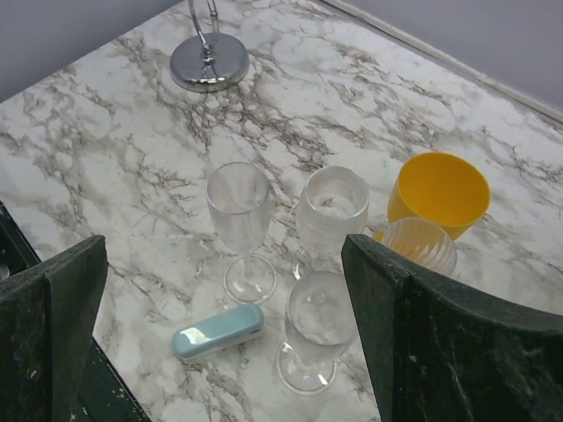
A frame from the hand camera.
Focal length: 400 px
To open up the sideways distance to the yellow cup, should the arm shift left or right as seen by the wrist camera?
left
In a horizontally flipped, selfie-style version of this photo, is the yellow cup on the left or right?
left
